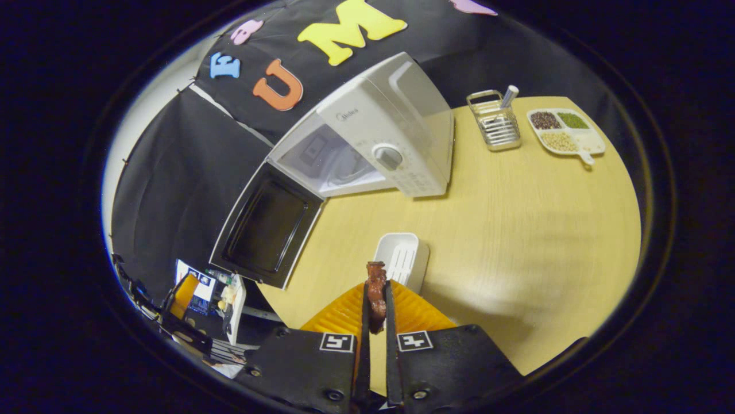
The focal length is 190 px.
<question>Which sits in front relative to the camera, the spot at (x=216, y=238) or the spot at (x=353, y=119)?</question>
<answer>the spot at (x=353, y=119)</answer>
<question>Tell me how much more distant the spot at (x=343, y=256) is than the spot at (x=452, y=187). I need it in cm.</question>
<answer>8.5 cm</answer>
<question>Find the distance between the spot at (x=406, y=337) and the camera. I need it in cm.</question>
<answer>6.2 cm</answer>
<question>Guess how far the spot at (x=250, y=264) is from the lens. I need it in cm.</question>
<answer>41.1 cm</answer>
<question>I'd like the distance from the camera to the spot at (x=369, y=222). I need it in cm.</question>
<answer>40.8 cm</answer>
<question>Checking: how far is the spot at (x=369, y=222) from the spot at (x=250, y=264), in cm?</question>
<answer>36.2 cm</answer>
